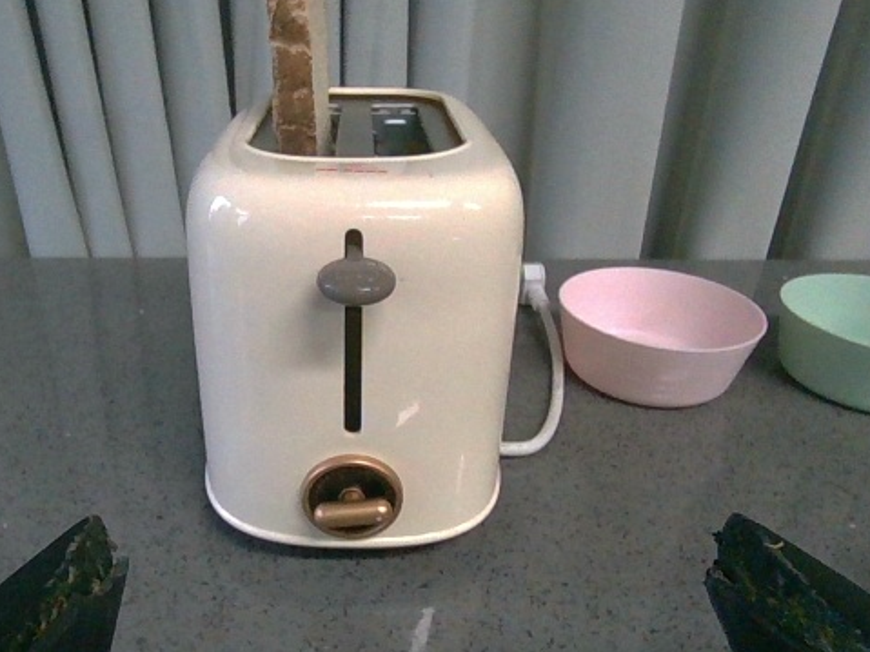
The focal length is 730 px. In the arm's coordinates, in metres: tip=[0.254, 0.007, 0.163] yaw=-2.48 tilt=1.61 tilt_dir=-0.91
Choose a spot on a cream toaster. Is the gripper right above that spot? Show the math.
Cream toaster: at (356, 316)
Spot straight below the gripper: below the picture
Gap right in the picture ≈ -0.001 m
Gap up in the picture ≈ 0.135 m
Picture right, in the arm's axes = (cos(yaw), sin(yaw)) = (cos(-2.48), sin(-2.48)) = (-0.789, -0.614)
Picture up, in the arm's axes = (-sin(yaw), cos(yaw)) = (0.614, -0.789)
Move = gap right × picture right + gap up × picture up = -0.001 × (-0.789, -0.614) + 0.135 × (0.614, -0.789) = (0.084, -0.106) m
Target = tip + move = (0.254, 0.007) + (0.084, -0.106) = (0.338, -0.099) m
Distance to move = √(0.084² + (-0.106)²) = 0.135 m
Lined up (within 0.02 m)? 0.135 ≥ 0.02, so no
